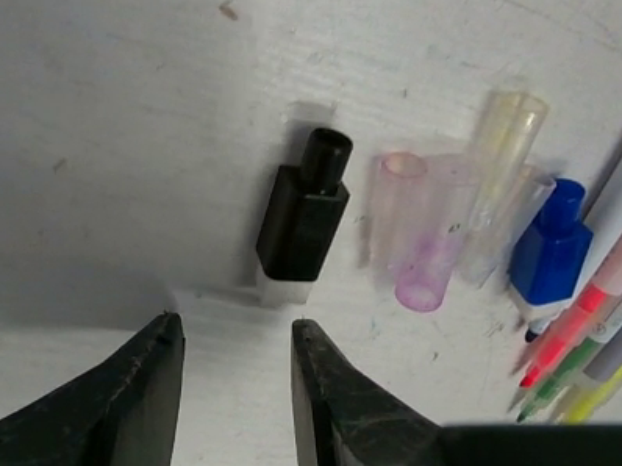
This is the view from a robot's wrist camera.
- How long is the black cap at (328, 147) physically?
- 0.5 inches
- Give me the range from the camera to the black cap at (328, 147).
- 4.7 inches
